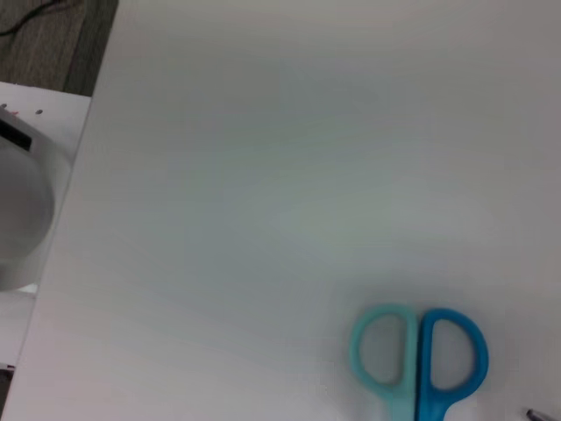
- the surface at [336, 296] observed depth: 213mm
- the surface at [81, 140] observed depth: 235mm
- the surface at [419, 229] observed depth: 216mm
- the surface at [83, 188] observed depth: 230mm
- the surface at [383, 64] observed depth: 232mm
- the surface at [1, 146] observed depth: 565mm
